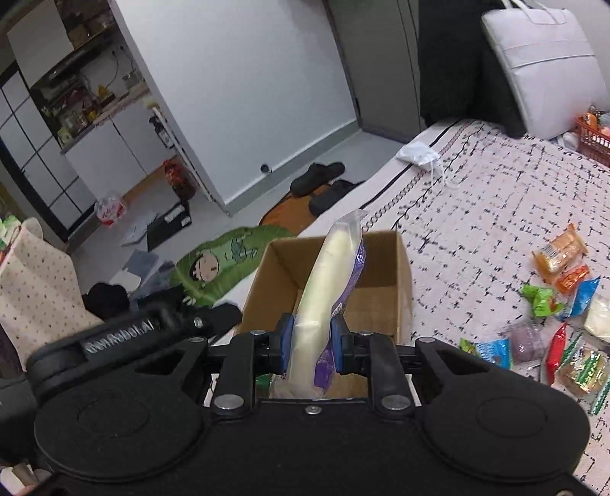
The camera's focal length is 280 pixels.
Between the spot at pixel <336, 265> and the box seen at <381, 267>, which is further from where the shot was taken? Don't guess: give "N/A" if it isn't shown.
The box seen at <381, 267>
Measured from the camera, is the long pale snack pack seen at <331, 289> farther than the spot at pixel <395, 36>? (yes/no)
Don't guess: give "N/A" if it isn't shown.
No
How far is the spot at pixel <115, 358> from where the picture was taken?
Roughly 0.083 metres
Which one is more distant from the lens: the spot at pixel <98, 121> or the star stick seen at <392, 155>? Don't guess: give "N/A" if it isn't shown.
N/A
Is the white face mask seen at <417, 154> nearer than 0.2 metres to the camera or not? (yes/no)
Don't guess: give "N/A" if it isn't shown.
No
